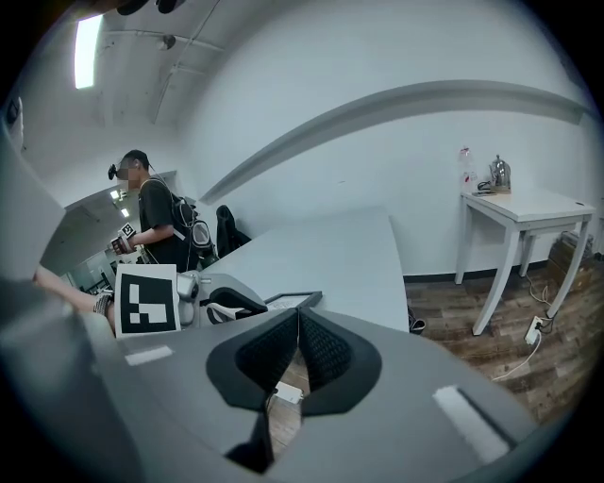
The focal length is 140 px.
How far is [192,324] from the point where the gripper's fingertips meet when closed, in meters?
0.140

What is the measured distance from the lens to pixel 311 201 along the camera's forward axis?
1243 millimetres

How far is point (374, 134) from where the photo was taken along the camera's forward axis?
2.613 feet

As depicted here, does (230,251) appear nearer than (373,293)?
No

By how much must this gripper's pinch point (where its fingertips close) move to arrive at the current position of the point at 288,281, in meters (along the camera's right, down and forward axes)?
(-0.037, 0.075, 0.316)

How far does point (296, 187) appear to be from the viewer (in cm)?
125.6

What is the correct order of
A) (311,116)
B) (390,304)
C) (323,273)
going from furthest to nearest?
1. (311,116)
2. (323,273)
3. (390,304)

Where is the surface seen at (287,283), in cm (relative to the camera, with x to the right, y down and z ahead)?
(-4.6, 13.2, 41.5)

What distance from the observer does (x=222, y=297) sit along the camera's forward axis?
193 mm

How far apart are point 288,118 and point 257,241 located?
0.967m

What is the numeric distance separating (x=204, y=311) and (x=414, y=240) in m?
1.282

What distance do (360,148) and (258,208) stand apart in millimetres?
1209

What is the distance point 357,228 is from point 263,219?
3.964 ft

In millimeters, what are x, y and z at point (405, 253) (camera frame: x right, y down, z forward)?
(843, 115, 1024)

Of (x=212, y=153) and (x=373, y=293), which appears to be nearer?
(x=373, y=293)

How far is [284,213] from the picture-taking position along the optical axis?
4.727ft

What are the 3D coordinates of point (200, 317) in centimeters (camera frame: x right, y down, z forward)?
(-13.1, 10.0, 14.6)

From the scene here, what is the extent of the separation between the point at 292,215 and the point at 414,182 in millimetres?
1080

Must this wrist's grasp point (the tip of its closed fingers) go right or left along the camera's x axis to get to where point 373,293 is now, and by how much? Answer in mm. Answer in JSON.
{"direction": "right", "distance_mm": 156}

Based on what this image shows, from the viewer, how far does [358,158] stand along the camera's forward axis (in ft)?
3.030

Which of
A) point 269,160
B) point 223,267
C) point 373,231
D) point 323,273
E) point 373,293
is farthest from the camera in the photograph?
point 269,160

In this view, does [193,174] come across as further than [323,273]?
Yes

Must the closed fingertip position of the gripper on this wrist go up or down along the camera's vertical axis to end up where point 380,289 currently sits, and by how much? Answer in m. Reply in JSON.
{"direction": "down", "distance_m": 0.055}

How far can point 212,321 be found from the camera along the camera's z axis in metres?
0.159

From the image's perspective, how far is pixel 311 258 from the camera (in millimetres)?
515

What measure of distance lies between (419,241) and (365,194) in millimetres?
568

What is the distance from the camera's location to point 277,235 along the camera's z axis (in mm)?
997
